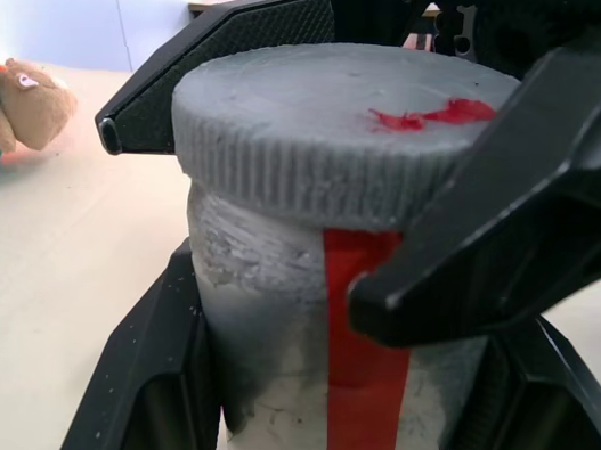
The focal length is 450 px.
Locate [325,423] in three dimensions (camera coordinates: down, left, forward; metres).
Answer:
(0.027, -0.003, 0.063)

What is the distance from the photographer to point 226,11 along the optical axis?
7.2 centimetres

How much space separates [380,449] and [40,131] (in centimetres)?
42.3

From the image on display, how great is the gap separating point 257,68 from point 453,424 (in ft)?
0.198

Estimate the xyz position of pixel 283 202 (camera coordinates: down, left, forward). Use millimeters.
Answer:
(-3, 2, 52)

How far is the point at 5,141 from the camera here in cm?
36.9

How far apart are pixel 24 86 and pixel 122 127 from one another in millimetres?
372

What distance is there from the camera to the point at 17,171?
0.423 metres

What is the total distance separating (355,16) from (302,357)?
72mm

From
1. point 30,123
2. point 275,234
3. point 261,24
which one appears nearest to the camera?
point 275,234

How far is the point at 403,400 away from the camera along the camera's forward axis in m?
0.061

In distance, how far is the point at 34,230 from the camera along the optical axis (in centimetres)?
34.8

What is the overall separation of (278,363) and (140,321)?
0.068 feet

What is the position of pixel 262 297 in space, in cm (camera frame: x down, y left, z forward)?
(0.9, 0.5, 5.7)

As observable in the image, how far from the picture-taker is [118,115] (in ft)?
0.222

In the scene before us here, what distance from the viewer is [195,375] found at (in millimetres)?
61

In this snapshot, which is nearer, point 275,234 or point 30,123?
point 275,234

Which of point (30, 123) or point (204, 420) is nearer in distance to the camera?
point (204, 420)

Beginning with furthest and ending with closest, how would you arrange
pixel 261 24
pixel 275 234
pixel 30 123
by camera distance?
pixel 30 123, pixel 261 24, pixel 275 234

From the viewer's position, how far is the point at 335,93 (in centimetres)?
6.0

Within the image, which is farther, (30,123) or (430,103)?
(30,123)

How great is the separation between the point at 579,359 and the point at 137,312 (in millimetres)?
62

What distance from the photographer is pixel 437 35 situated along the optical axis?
10.3cm
